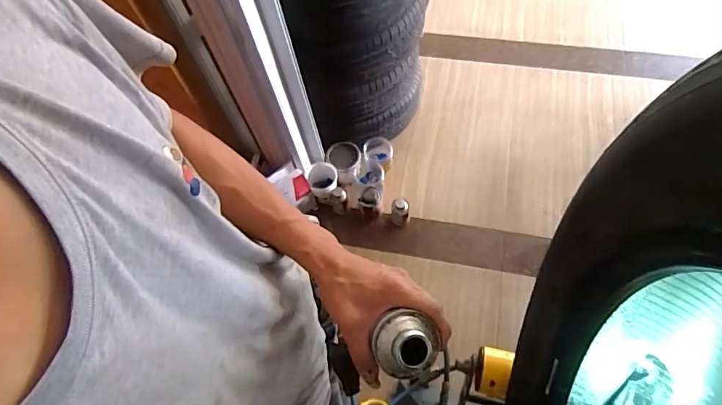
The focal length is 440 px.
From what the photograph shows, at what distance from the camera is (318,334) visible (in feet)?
1.697

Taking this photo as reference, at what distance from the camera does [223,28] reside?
1.116m

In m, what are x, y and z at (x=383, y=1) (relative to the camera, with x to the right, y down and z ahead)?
(0.061, -0.542, 1.177)

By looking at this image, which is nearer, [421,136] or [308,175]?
[308,175]

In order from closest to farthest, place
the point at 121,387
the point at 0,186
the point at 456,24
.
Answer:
the point at 0,186, the point at 121,387, the point at 456,24

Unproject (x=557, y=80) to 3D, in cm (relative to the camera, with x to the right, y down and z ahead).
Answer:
(85.1, -53.1, 188.1)

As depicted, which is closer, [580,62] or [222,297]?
[222,297]

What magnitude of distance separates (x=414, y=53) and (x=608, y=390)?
1.219 meters

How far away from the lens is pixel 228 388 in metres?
0.355

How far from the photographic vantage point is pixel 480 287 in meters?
1.485

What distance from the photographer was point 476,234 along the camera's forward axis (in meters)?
1.545

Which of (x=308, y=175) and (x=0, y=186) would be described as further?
(x=308, y=175)

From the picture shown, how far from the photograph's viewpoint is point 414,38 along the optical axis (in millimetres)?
1419

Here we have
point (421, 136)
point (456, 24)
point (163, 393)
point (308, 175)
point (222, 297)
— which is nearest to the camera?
point (163, 393)

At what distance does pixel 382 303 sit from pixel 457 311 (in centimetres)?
112.4

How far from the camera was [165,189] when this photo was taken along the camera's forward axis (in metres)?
0.287

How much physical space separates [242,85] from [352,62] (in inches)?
12.85

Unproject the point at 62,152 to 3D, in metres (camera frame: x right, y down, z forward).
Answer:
(-0.145, -0.025, 0.217)

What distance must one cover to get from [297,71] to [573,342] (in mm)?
1083

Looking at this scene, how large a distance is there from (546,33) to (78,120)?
7.207 feet

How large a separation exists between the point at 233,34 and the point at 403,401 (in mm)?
1063

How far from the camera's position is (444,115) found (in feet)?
6.106

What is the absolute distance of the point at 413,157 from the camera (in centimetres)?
174.8
